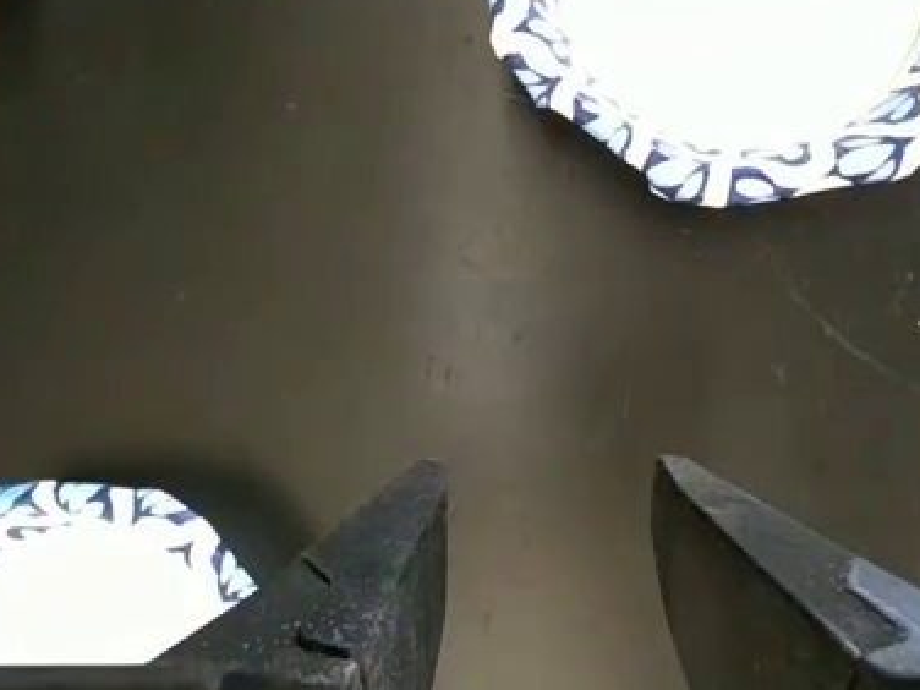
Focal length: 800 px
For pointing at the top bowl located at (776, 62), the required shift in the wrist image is up.
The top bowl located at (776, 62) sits 28.1 cm from the camera.
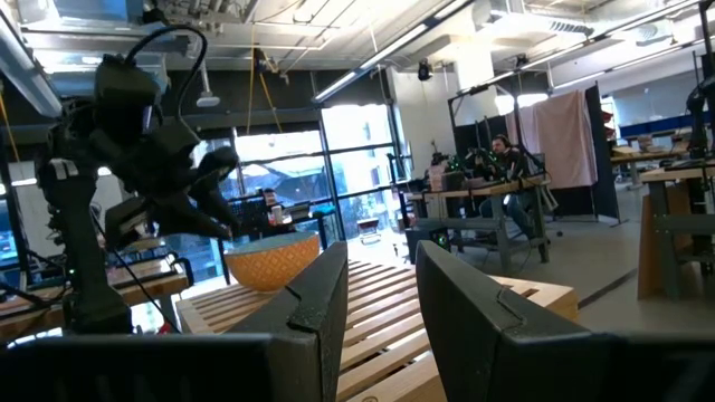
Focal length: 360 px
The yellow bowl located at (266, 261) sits 43.4 cm from the camera.
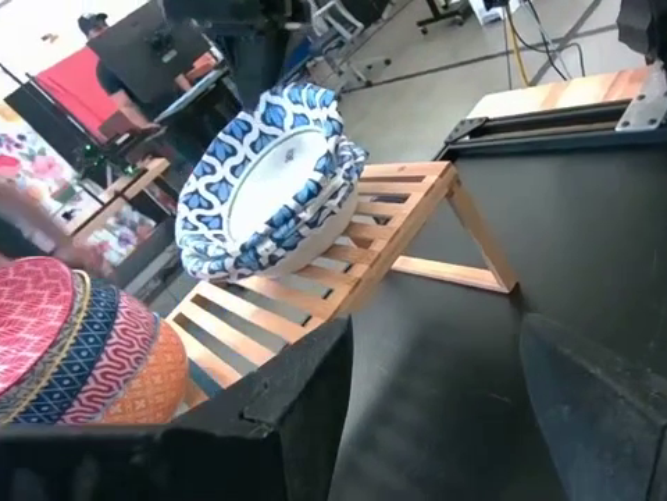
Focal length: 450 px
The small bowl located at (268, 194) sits 42.7 cm from the camera.
